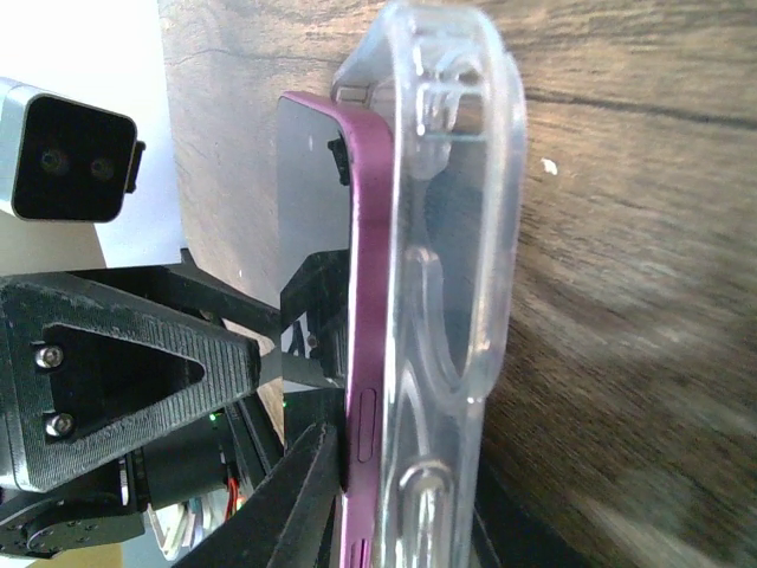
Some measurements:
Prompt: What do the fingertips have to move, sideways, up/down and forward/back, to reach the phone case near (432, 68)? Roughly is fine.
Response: right 0 in, then up 3 in, then forward 0 in

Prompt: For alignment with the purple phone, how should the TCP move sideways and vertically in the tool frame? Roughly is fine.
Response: left 0 in, then up 2 in

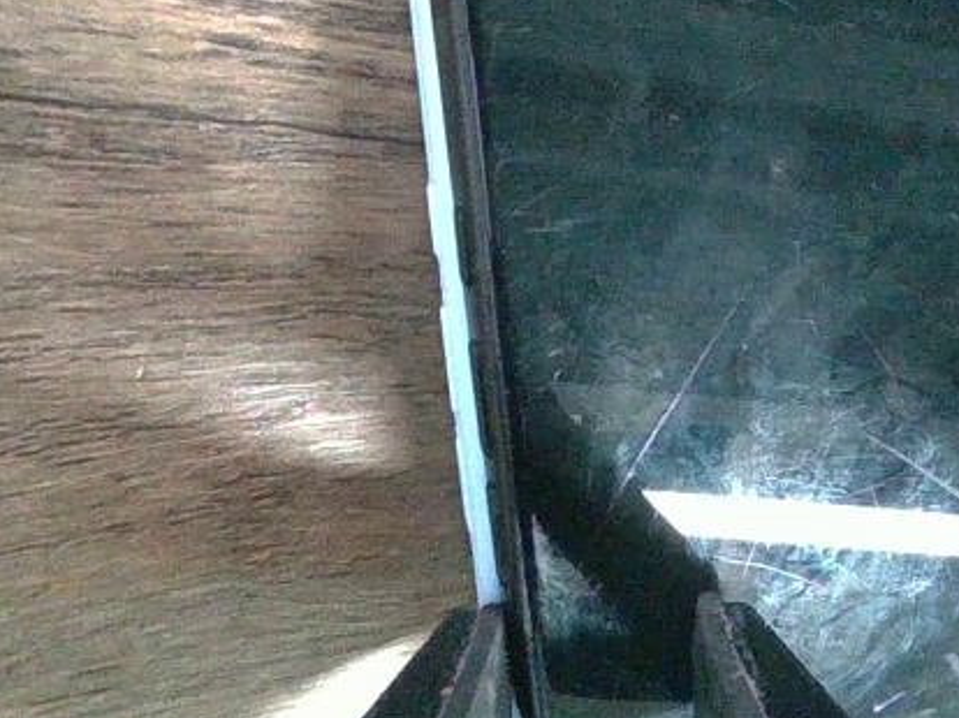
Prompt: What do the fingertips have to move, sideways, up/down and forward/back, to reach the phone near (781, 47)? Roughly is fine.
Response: right 1 in, then up 2 in, then forward 1 in

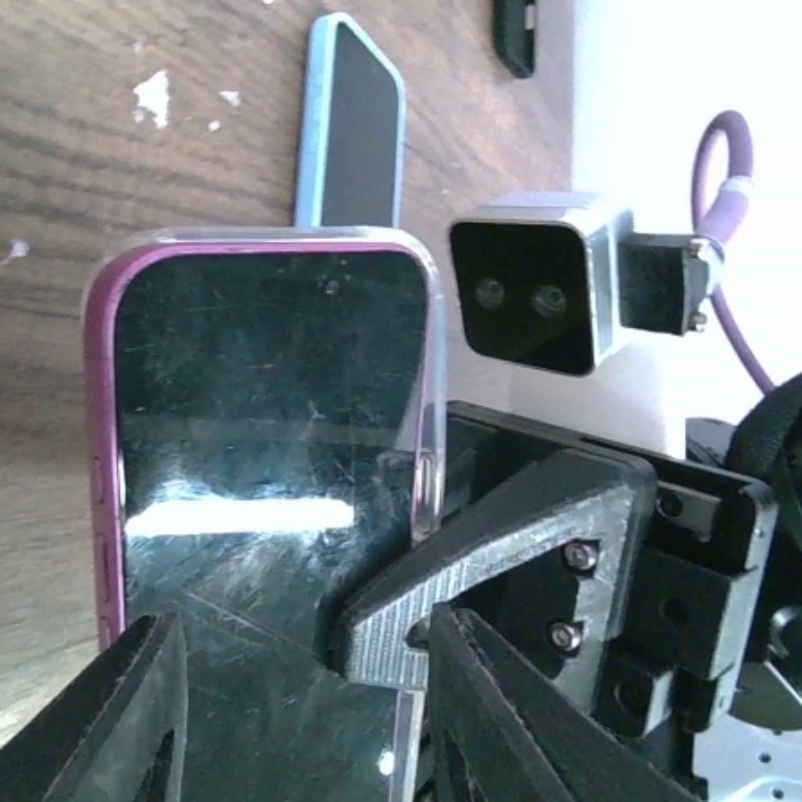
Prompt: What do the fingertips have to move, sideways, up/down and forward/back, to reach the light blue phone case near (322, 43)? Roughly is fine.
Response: right 0 in, then up 3 in, then forward 10 in

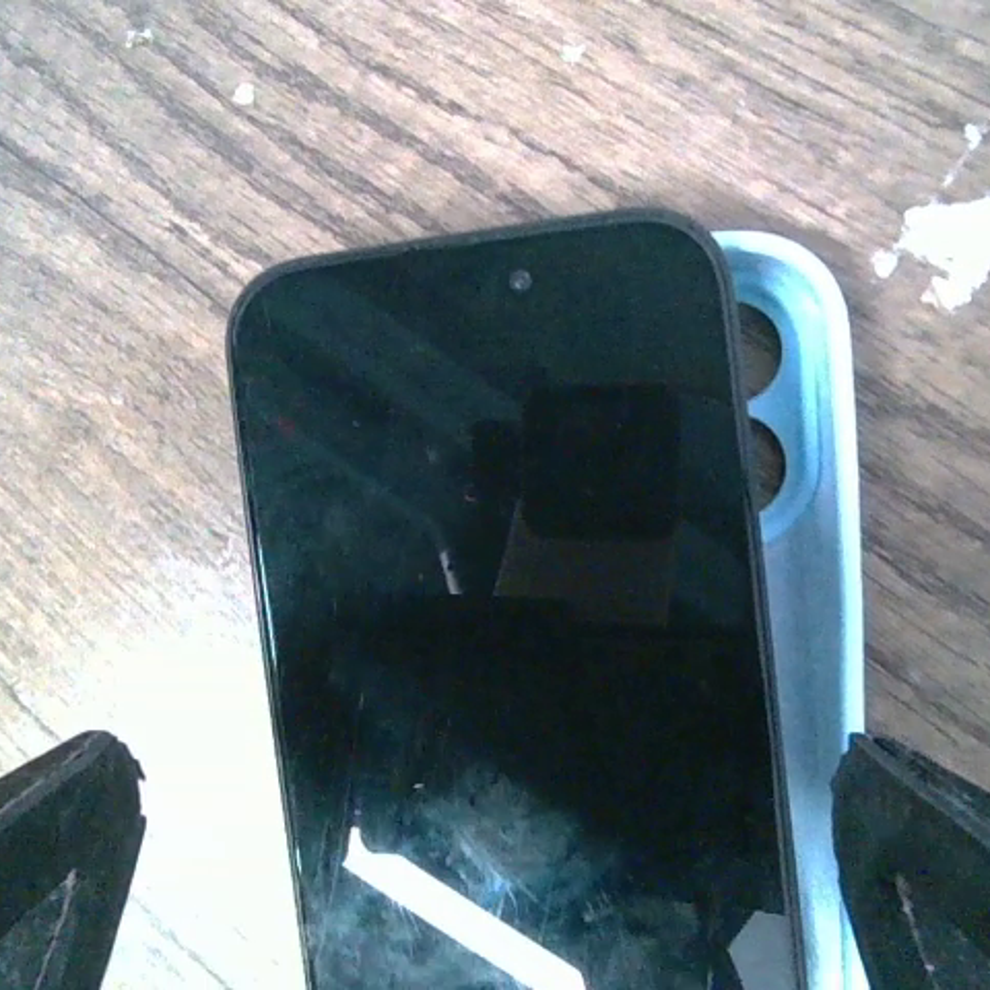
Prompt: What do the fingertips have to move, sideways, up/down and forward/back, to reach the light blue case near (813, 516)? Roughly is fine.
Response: right 2 in, then up 1 in, then forward 1 in

